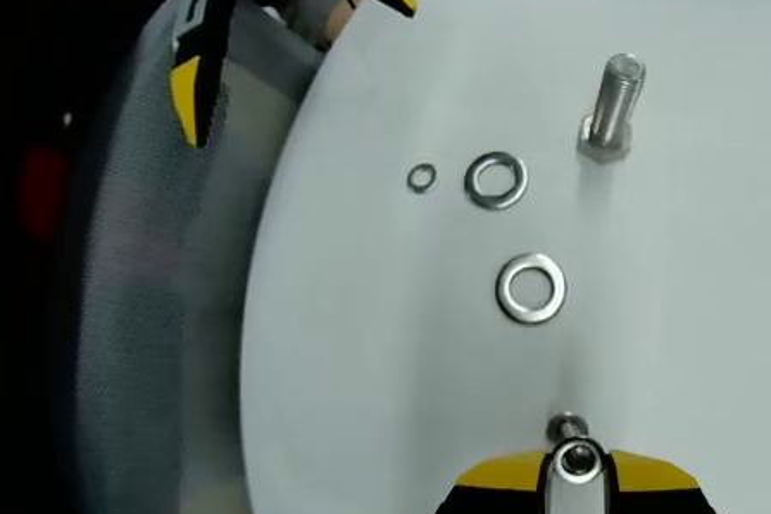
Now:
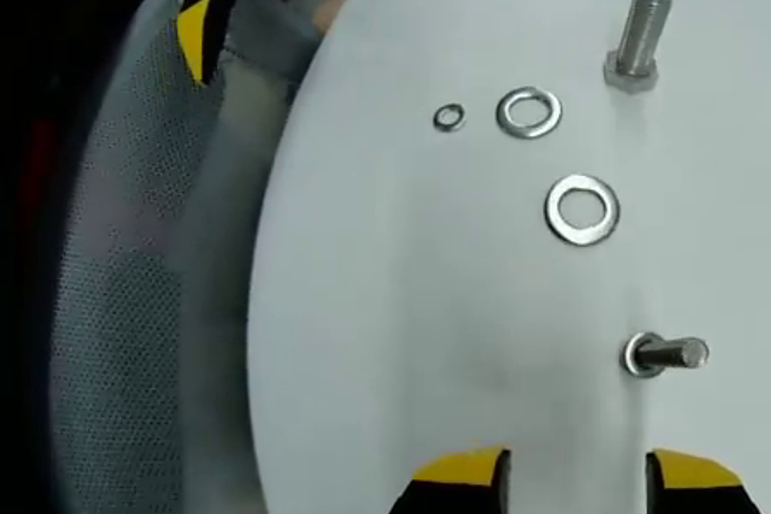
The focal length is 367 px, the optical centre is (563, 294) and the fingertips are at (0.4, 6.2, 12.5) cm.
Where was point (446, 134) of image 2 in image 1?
[418, 196]
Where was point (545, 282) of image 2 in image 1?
[491, 354]
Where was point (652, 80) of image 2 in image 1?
[625, 150]
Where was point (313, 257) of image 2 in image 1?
[297, 301]
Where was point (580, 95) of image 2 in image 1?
[549, 164]
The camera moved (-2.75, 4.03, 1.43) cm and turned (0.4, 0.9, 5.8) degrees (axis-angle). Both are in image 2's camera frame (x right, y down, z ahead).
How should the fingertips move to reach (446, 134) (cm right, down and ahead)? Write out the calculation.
In image 1: (418, 196)
Lens distortion: too large to triangulate
Depth ≈ 17.6 cm
Right of the camera ≈ -6.2 cm
Down from the camera ≈ -8.6 cm
From the fingertips = (right, down, depth) − fingertips = (-6.2, -8.6, 17.6) − (0.4, 6.2, 12.5) = (-6.6, -14.8, 5.1) cm
Would the fingertips close on that exact spot? no
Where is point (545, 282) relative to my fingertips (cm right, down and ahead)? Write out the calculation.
In image 1: (491, 354)
Lens distortion: small
With the camera's turn undone = (491, 354) rotated by (-0.4, -0.9, -5.8) degrees = (492, 364)
Shift in y = 364 − 282 = 82 px
Pixels from centre = 364 − 294 = 70 px
Depth = (focal length × move down − pixels from centre × move ahead) / shift = (367 × 4.03 − 70 × 1.43) / 82 = (1479.01 − 100.1) / 82 = 1378.91 / 82 = 16.8 cm
Right of the camera = (x − centre x) × depth / focal length = (545 − 563) × 16.8 / 367 = -0.8 cm
Down from the camera = (y − centre y) × depth / focal length = (282 − 294) × 16.8 / 367 = -0.5 cm
From the fingertips = (right, down, depth) − fingertips = (-0.8, -0.5, 16.8) − (0.4, 6.2, 12.5) = (-1.2, -6.7, 4.3) cm
Would the fingertips close on that exact spot? no
